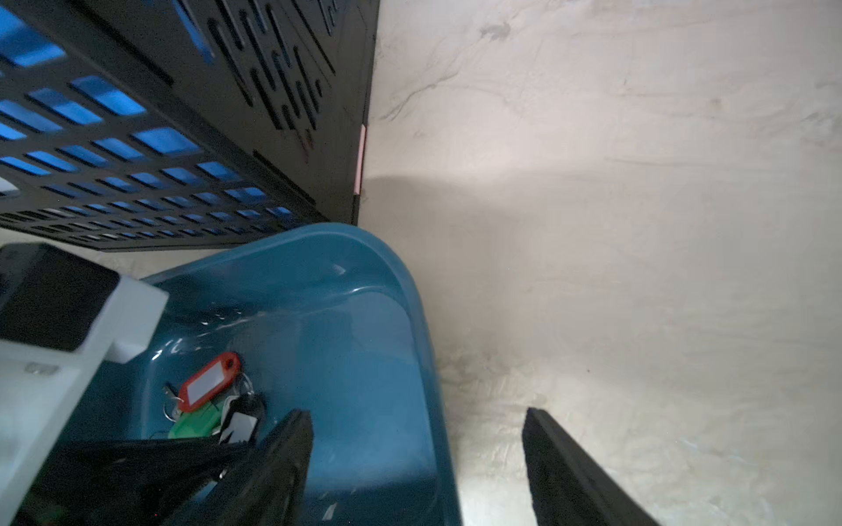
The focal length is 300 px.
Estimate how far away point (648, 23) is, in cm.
19.5
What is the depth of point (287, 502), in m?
0.081
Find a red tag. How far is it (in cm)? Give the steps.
Position in the image: (217, 373)
Edges: (178, 404), (239, 359)
Span in pixels = sqrt((239 - 178)**2 + (404 - 359)**2) = 76 px
Physical span ~ 5.0 cm
Depth = focal length * physical span / span in pixels = 300 * 5.0 / 76 = 19.7 cm
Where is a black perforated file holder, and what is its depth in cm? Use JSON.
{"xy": [182, 114], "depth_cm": 10.0}
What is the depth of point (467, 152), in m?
0.206
